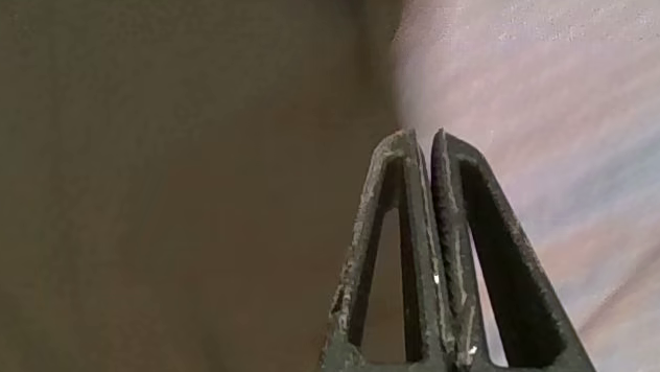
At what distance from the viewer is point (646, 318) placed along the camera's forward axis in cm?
20.5

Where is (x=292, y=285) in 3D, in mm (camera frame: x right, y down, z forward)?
(-10, 28, 193)

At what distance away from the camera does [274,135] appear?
18.7cm

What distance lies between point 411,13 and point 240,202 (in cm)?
7.3

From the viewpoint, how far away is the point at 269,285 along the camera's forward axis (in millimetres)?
195

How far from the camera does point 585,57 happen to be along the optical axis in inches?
7.40

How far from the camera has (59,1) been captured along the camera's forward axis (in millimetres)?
192

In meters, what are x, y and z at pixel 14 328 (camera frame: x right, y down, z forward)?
(-0.097, 0.044, 0.215)

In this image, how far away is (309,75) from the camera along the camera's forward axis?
182mm

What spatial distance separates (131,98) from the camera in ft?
0.635

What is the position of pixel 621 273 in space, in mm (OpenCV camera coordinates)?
(89, 27, 202)

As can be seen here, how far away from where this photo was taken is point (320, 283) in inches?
7.50

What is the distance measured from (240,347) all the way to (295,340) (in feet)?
0.056

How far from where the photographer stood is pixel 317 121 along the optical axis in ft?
0.603

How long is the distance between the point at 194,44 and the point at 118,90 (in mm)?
26

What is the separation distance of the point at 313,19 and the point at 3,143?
0.327 ft

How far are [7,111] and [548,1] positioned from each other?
0.160 meters
